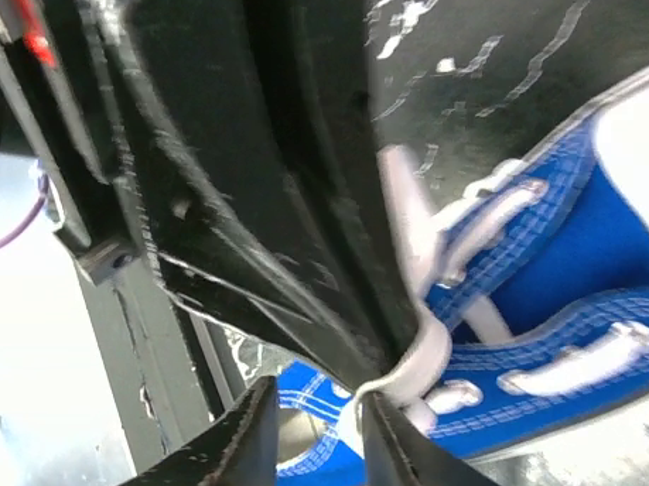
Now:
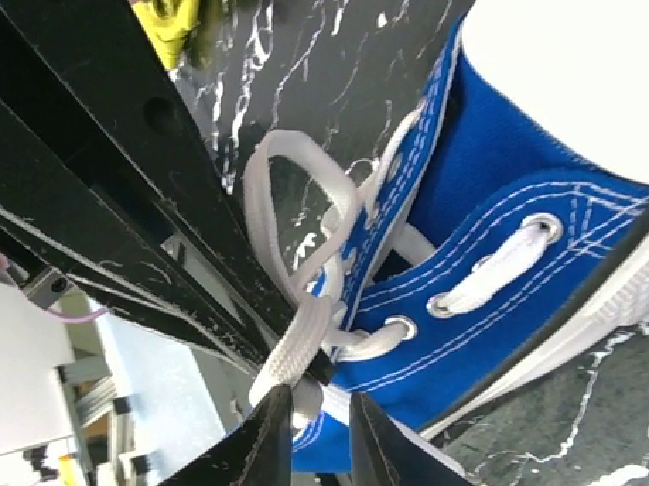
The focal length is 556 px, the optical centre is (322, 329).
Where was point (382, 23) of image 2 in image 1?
[445, 68]
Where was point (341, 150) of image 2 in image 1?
hidden
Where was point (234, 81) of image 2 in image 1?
hidden
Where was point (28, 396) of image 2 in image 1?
out of view
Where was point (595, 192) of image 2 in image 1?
out of view
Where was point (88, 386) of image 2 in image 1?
out of view
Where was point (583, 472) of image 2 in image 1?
out of view
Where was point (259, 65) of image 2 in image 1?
hidden
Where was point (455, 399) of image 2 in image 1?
[465, 455]
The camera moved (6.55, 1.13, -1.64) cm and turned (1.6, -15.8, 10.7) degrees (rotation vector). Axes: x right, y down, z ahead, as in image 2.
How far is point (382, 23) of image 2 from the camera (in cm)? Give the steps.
In image 1: (445, 68)
Lens distortion: small
With the camera's turn undone = (445, 68) rotated by (-1.6, 15.8, -10.7) degrees = (561, 29)
Disparity in x = 561 − 382 = 179 px
Pixels from centre = 561 − 322 = 239 px
Depth = (focal length × move right − pixels from centre × move ahead) ÷ disparity = (556 × 6.55 − 239 × (-1.64)) ÷ 179 = (3641.8 − (-391.96)) ÷ 179 = 4033.76 ÷ 179 = 22.5 cm
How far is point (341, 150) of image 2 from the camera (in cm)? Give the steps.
In image 1: hidden, so can't triangulate
Depth ≈ 26.6 cm
